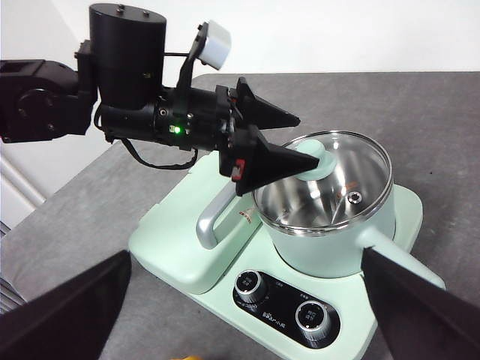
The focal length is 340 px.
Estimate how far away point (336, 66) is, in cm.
82.3
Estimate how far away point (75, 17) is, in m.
1.272
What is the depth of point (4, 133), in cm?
28.5
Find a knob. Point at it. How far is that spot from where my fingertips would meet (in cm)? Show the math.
Where the fingertips would meet: at (248, 260), depth ~ 12.3 cm
Knob: at (312, 318), depth ~ 34.3 cm
Forward = object depth - fingertip depth = 34.3 - 12.3 = 22.0 cm
Right of the fingertips ~ 6.6 cm
Down from the fingertips ~ 11.1 cm
Distance = sqrt(forward**2 + right**2 + down**2) = sqrt(22.0**2 + 6.6**2 + 11.1**2) = 25.5 cm
